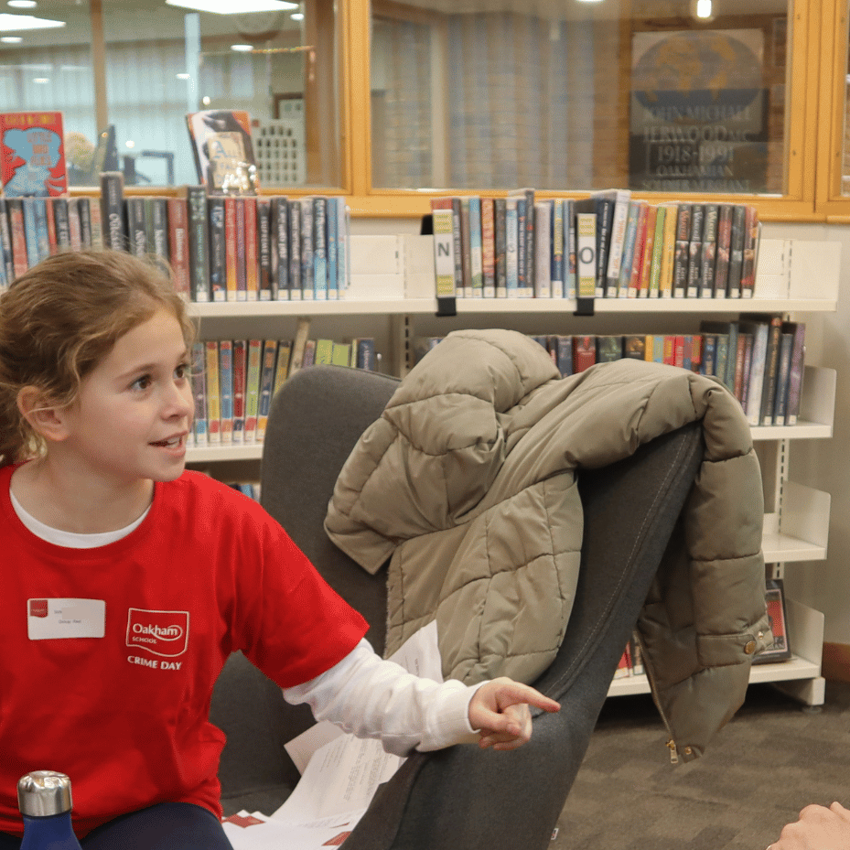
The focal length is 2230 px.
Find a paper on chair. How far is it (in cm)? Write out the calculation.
Position in the image: (284, 842)
Opposite edges: (231, 845), (351, 829)
Size in pixels = sqrt((351 - 231)^2 + (845 - 829)^2) = 121 px
True size: about 13.1 cm
Distance from the camera = focal length * true size / size in pixels = 2230 * 13.1 / 121 = 241.4 cm
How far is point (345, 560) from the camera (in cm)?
265.9
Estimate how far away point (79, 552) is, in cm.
217.1
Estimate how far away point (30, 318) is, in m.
2.128
